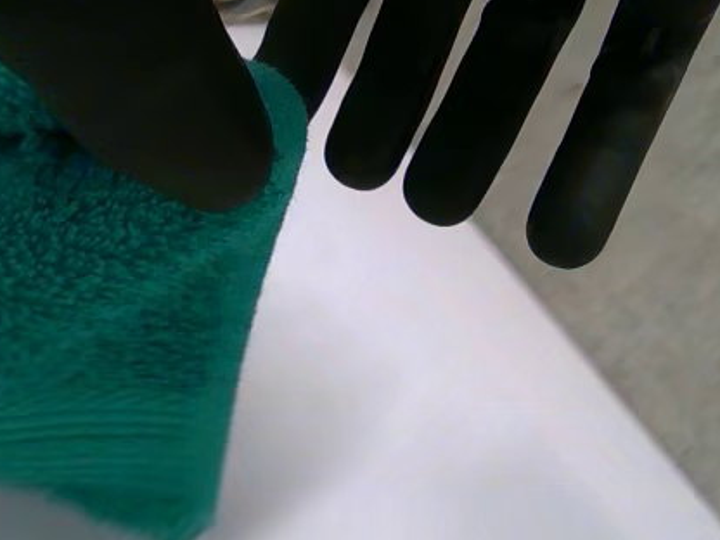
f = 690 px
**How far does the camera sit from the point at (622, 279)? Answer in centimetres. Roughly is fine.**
60 cm

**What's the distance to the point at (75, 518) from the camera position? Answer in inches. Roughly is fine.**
9 in

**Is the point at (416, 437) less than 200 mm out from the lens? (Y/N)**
N

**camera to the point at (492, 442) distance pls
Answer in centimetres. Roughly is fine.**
41 cm

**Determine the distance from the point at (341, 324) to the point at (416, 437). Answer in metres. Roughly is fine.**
0.08 m

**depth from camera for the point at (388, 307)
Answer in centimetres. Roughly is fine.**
45 cm

